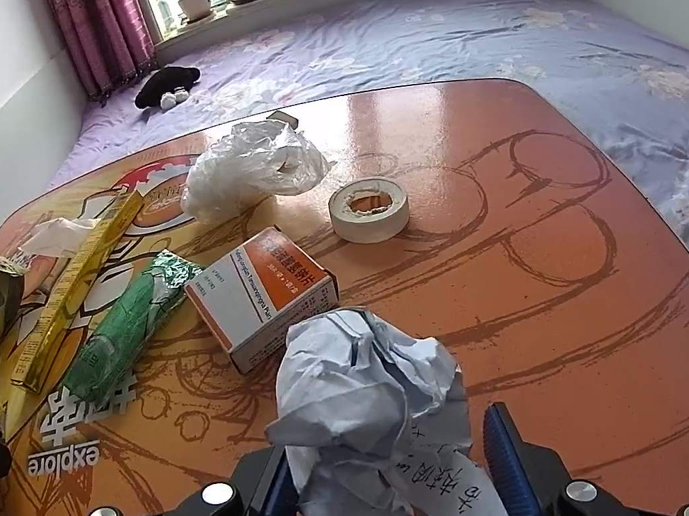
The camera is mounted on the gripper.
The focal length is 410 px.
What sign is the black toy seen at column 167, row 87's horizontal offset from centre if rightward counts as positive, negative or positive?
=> Negative
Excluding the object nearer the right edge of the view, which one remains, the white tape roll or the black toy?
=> The black toy
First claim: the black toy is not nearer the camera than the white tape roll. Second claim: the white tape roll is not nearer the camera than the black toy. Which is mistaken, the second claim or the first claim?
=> The second claim
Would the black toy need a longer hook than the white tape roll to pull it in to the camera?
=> Yes
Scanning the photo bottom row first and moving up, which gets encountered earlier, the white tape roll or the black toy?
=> The white tape roll
